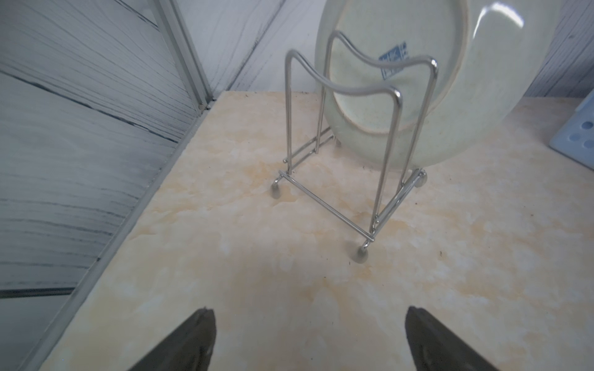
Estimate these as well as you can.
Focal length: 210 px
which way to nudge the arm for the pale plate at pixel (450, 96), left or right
Right, I think.
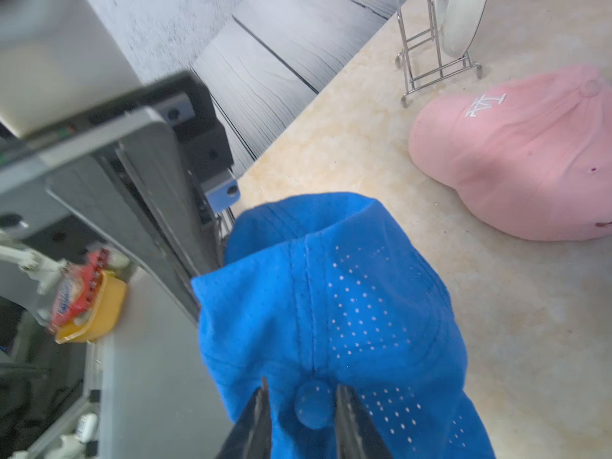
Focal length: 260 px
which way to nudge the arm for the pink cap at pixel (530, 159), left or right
Right, I think.
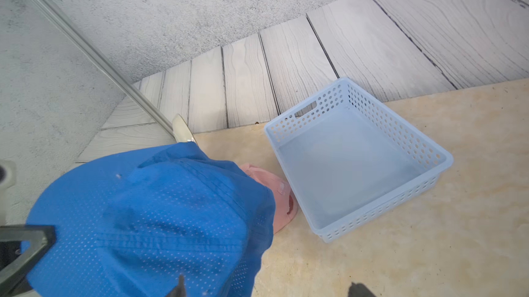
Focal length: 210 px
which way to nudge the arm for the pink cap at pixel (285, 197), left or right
Right, I think.
